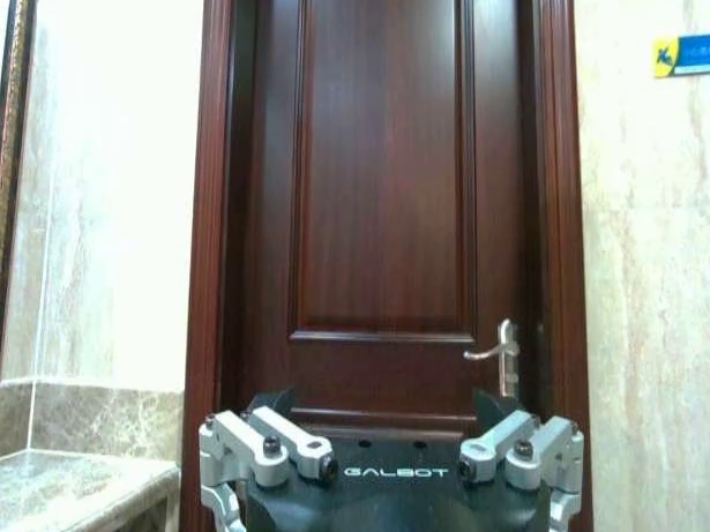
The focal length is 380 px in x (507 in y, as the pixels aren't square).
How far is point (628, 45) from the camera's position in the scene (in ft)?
2.506

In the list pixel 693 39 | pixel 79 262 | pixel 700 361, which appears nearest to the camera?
pixel 700 361

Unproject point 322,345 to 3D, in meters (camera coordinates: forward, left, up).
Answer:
(0.892, 0.076, -0.142)

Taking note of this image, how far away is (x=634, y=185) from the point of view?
0.736m

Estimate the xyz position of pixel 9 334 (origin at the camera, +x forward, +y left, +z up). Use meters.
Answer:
(0.845, 0.765, -0.114)

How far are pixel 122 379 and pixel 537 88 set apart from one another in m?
1.083

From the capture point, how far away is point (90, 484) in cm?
73.7

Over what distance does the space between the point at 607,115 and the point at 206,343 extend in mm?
916

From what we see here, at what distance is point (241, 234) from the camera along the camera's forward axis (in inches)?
36.13

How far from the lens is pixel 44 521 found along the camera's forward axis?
24.12 inches

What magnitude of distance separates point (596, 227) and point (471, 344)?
312mm

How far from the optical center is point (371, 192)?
914mm

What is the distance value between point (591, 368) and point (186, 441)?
837mm

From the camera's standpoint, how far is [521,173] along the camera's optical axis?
2.848ft

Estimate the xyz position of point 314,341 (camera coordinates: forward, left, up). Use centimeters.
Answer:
(89.5, 9.5, -13.5)

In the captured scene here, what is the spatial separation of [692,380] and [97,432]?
1.274 m

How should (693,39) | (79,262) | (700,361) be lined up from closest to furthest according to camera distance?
1. (700,361)
2. (693,39)
3. (79,262)

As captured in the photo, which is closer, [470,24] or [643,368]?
[643,368]

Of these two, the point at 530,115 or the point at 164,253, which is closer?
the point at 530,115

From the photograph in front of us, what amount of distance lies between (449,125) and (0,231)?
1005mm

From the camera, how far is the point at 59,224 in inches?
37.46

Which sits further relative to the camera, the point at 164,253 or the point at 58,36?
the point at 58,36

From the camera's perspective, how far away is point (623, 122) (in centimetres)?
75.0
